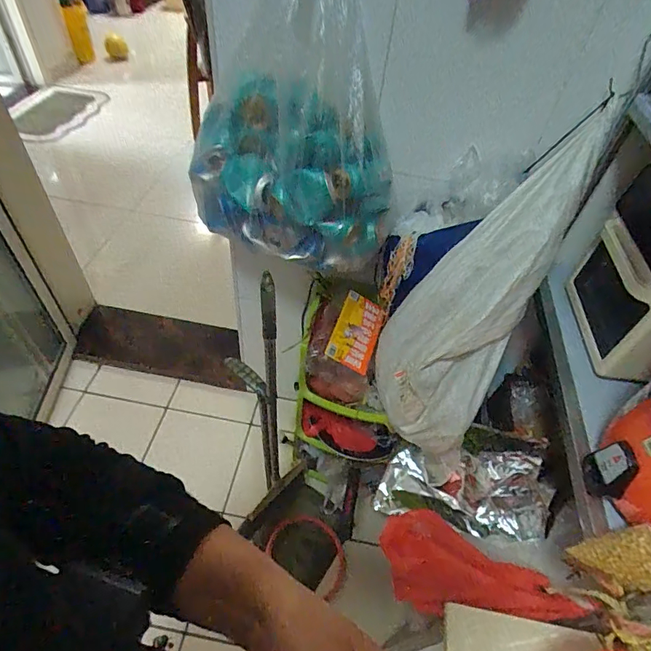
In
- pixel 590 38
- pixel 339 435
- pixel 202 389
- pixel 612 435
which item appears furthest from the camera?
pixel 202 389

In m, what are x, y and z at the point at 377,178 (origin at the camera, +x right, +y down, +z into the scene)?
(0.088, -0.249, 0.728)

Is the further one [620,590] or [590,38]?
[590,38]

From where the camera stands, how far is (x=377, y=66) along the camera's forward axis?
702mm

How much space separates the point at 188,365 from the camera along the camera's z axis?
5.198ft

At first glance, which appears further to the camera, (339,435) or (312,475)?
(312,475)

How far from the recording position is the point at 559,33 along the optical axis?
2.178ft

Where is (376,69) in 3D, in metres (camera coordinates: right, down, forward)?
(0.084, -0.421, 0.709)

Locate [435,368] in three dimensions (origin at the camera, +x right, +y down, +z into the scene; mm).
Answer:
(200, 78, 786)

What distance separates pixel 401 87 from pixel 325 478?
3.446 feet

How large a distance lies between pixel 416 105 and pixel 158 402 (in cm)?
124.6

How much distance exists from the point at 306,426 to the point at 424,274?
1.820 feet

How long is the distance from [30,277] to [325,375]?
38.25 inches

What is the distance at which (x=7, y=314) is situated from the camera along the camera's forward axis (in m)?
1.28

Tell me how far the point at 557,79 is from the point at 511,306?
1.242 feet

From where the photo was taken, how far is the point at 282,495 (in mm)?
1336

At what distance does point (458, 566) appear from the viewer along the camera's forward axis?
72.1 centimetres

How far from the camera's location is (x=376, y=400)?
3.116 feet

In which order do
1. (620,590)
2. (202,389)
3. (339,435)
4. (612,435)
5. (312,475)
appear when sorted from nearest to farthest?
(620,590), (612,435), (339,435), (312,475), (202,389)

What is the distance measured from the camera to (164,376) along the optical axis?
5.151ft

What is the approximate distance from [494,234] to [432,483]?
0.59 metres

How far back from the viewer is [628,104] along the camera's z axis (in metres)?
0.68

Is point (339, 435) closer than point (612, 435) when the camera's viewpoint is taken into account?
No
